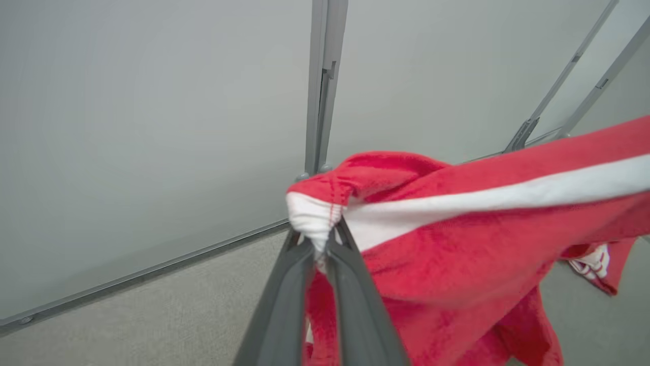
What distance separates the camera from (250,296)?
0.296 m

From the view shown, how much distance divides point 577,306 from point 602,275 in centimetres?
7.7

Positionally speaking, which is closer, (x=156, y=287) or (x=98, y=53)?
(x=98, y=53)

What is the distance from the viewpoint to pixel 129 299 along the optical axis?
28.9 cm

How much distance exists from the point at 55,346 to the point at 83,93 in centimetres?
26.7

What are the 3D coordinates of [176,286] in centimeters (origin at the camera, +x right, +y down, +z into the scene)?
(-18.2, 11.5, 30.2)

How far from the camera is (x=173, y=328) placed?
26.4 centimetres

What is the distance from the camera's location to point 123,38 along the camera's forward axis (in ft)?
0.777

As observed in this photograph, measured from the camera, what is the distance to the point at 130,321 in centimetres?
26.7

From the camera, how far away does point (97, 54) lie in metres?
0.234

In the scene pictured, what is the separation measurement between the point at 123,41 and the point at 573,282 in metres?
0.648

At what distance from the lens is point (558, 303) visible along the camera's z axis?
32.6 cm

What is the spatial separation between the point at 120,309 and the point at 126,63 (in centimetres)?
27.1

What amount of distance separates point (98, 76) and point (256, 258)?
269 mm

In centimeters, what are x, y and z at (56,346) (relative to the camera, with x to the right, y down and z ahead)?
(-28.1, 16.1, 24.2)

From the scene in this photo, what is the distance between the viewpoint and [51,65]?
0.723 feet

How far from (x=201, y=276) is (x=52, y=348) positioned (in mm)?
158

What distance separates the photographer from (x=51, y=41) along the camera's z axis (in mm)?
208

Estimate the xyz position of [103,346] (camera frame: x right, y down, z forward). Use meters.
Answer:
(-0.233, 0.162, 0.250)
